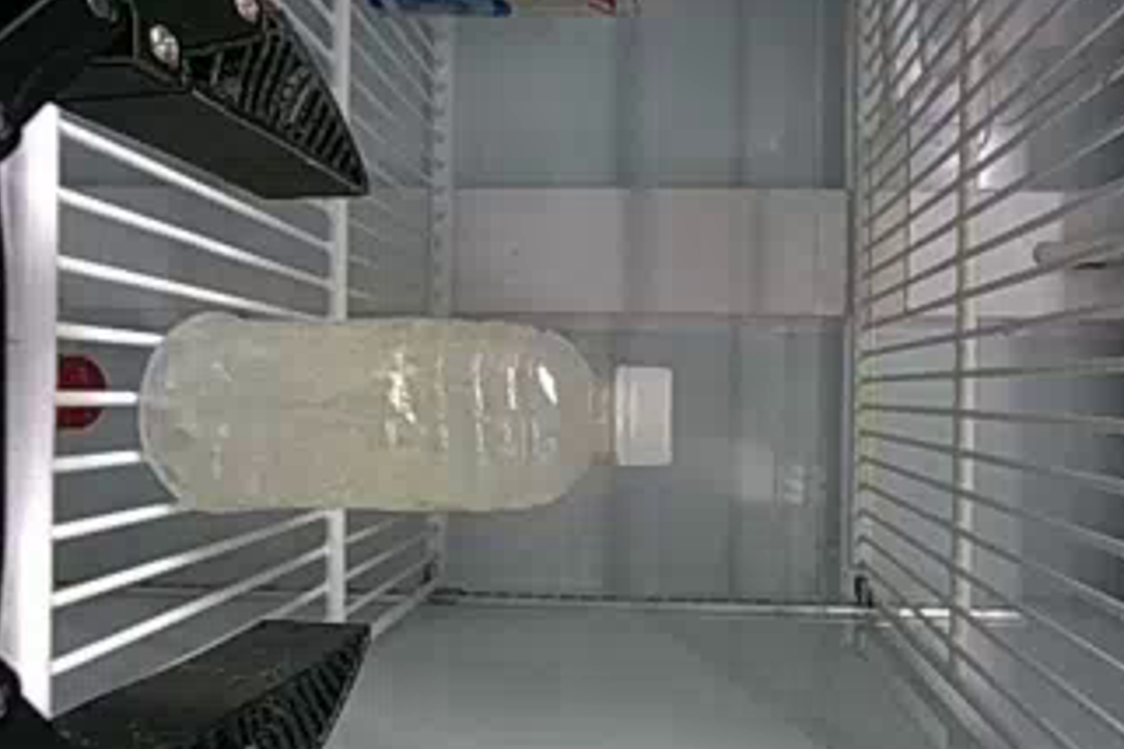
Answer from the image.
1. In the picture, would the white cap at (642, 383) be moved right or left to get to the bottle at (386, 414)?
left
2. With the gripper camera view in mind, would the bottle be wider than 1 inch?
yes
